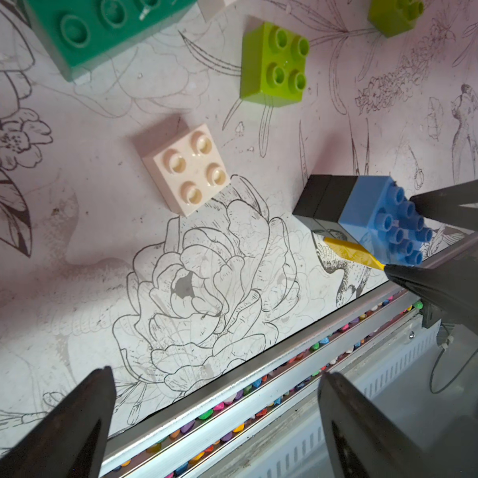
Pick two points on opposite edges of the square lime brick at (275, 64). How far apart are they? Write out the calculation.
Real size: about 3.6 cm
Edge pixels: (242, 61), (304, 67)
Size in pixels = sqrt((304 - 242)^2 + (67 - 61)^2) = 62 px
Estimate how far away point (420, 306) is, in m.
0.342
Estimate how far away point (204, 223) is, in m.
0.161
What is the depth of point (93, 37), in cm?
9.9
